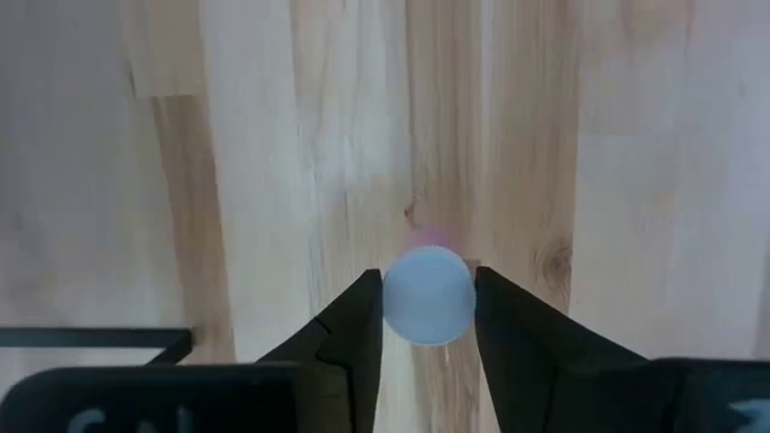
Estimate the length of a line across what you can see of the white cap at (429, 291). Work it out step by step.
True span ≈ 2.7 cm
Edges: (429, 247), (429, 345)
Span in the image = 345 - 247 = 98 px
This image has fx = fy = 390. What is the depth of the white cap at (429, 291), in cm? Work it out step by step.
Distance from the camera = focal length * true span / span in the image = 390 * 2.7 / 98 = 10.7 cm
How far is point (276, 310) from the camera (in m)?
0.20
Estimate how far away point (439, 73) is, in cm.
17.8
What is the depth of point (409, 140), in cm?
18.4
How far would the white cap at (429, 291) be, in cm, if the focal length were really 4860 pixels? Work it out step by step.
Distance from the camera = focal length * true span / span in the image = 4860 * 2.7 / 98 = 133.9 cm
